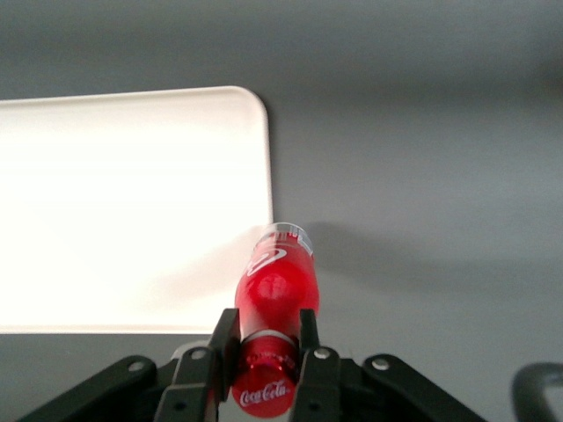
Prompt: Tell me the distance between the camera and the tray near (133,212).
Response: approximately 37.6 centimetres

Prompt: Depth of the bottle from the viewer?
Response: approximately 18.2 centimetres

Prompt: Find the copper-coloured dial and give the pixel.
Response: I can't tell, because I don't see any copper-coloured dial.

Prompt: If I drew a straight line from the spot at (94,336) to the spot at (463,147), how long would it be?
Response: approximately 46.8 centimetres

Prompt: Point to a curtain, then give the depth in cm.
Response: I can't tell, because I don't see any curtain.

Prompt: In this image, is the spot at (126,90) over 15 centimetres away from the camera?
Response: yes

